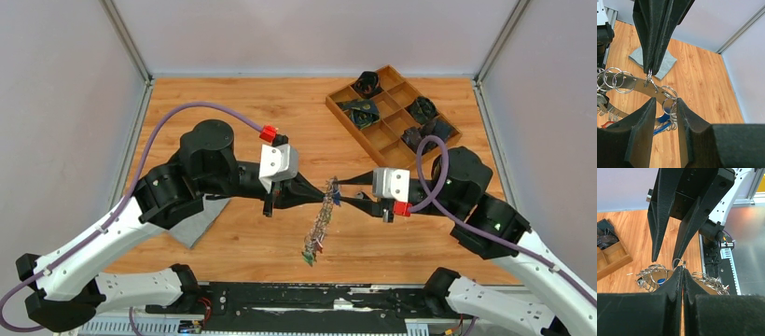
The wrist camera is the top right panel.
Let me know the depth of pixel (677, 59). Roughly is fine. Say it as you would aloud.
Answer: seventy-four centimetres
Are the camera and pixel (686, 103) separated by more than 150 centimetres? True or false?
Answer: false
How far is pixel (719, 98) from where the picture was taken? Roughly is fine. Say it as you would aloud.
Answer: seventy-five centimetres
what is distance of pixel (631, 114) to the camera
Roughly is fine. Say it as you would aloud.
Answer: nine centimetres
